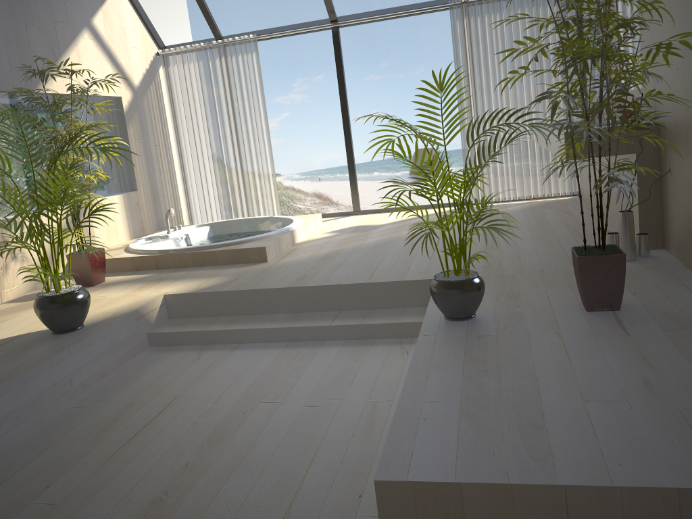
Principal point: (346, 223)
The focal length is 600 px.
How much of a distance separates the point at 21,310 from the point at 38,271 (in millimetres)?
909

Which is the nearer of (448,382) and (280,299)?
(448,382)

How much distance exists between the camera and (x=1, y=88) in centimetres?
459

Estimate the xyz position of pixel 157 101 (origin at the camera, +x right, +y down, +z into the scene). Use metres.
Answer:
(-2.13, -1.38, 6.74)

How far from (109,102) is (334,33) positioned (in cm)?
244

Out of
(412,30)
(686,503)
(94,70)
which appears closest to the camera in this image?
(686,503)

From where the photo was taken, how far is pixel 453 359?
93.2 inches

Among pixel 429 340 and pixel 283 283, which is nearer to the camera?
pixel 429 340

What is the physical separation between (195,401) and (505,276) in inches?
72.4

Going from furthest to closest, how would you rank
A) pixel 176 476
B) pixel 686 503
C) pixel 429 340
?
pixel 429 340 > pixel 176 476 > pixel 686 503

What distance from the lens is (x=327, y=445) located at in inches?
92.3

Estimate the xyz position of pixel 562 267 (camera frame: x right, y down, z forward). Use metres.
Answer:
(1.27, 0.26, 3.52)

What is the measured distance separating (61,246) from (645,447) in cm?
292

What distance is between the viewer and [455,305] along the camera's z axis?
8.96ft

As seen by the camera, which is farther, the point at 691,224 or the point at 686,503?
the point at 691,224

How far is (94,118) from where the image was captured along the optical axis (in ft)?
18.7

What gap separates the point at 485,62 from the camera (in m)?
6.06

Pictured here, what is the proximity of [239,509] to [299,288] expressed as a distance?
1.89 meters

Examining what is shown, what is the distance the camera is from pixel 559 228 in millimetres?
4635

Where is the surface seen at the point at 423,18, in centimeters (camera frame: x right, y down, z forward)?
(207, -549, 1602)

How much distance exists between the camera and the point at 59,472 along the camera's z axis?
7.82 feet

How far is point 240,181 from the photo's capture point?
271 inches

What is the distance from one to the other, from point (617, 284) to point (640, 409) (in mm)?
929
